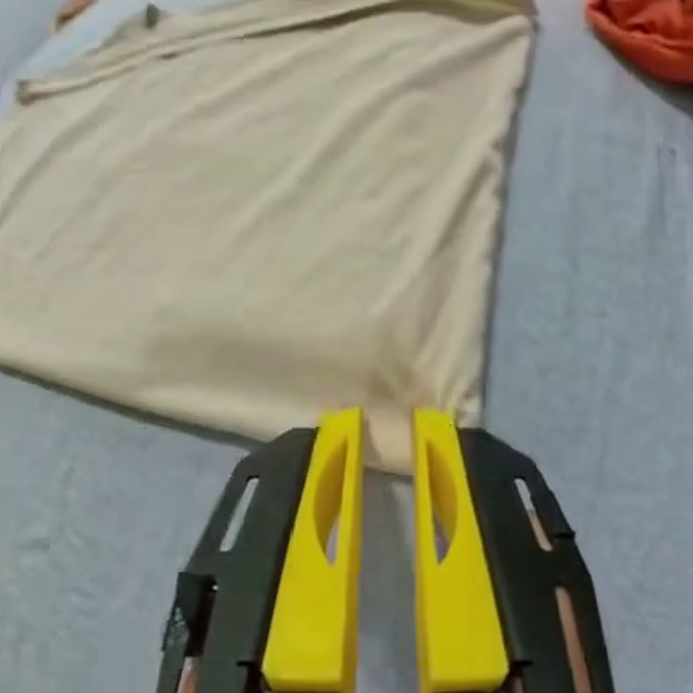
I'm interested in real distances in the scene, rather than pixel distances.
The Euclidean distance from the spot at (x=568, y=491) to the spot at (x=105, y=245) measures 15.2 in.
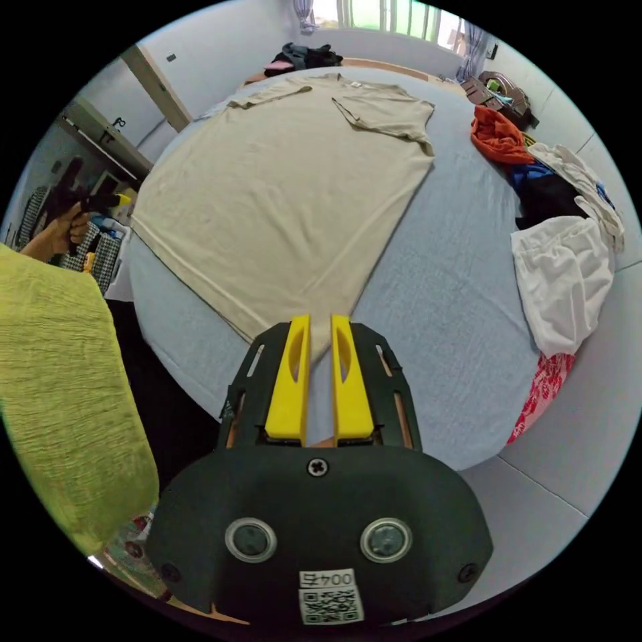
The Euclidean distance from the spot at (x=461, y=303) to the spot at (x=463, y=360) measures 3.4 in.
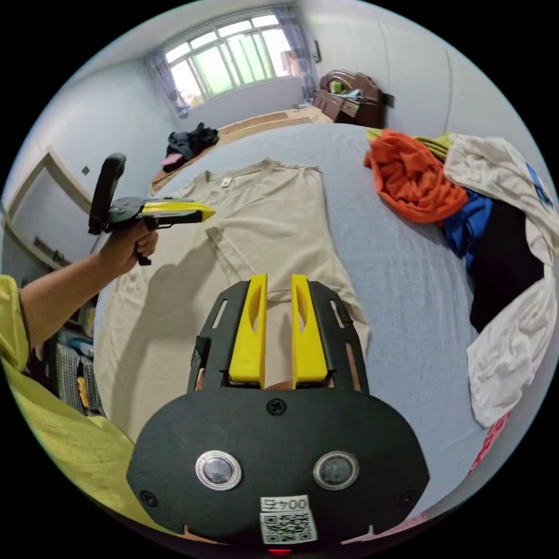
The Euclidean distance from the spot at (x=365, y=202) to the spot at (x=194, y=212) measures 14.1 in.
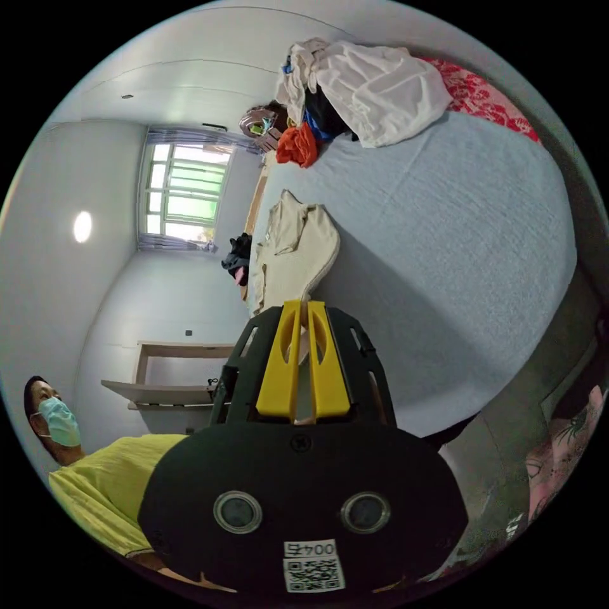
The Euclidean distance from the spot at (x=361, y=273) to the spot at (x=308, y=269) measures 8.8 in.
